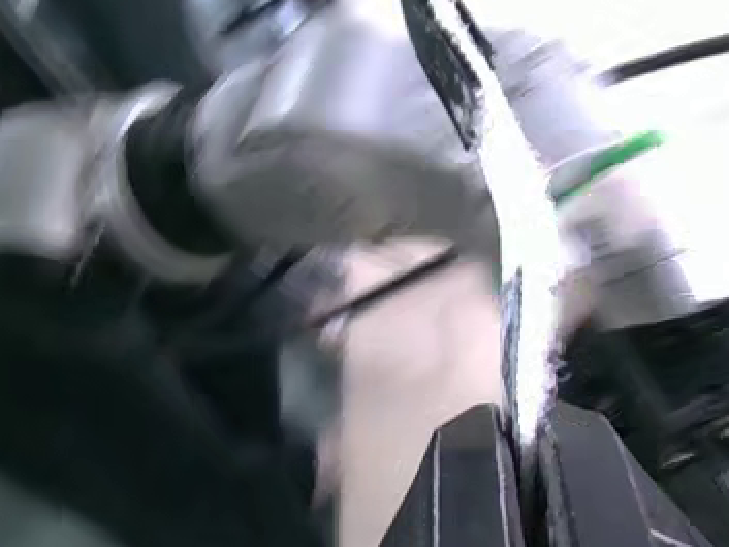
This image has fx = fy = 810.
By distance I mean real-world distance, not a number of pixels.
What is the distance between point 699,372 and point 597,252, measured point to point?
Estimated: 3.5 centimetres.

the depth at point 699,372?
Maybe 16.4 centimetres.

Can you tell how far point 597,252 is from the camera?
Approximately 16.2 centimetres.

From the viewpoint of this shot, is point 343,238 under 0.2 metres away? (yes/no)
No

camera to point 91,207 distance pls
The depth is 27.9 centimetres.

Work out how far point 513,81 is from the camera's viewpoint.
Roughly 19.8 centimetres.

